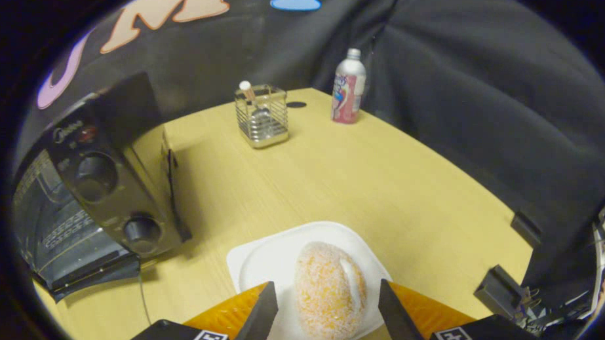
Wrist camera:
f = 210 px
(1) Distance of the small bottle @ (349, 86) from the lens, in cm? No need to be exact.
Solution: 42 centimetres or so.
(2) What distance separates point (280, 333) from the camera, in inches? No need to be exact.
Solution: 5 inches or so.
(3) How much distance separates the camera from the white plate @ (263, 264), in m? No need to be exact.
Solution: That's 0.19 metres.
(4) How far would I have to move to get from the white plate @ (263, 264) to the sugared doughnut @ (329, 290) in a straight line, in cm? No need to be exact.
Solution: About 9 centimetres, straight-line.
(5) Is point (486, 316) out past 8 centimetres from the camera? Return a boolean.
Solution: True
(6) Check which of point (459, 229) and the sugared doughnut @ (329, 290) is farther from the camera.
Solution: My answer is point (459, 229).
